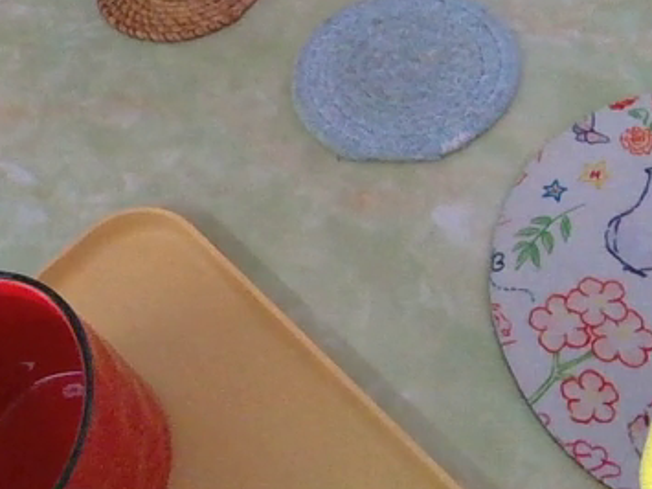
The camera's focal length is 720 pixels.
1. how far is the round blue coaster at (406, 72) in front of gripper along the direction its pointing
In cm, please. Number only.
26.3
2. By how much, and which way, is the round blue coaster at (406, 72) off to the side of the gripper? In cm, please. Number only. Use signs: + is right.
+6.2
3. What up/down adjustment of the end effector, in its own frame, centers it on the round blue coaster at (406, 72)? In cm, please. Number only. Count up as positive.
-2.9
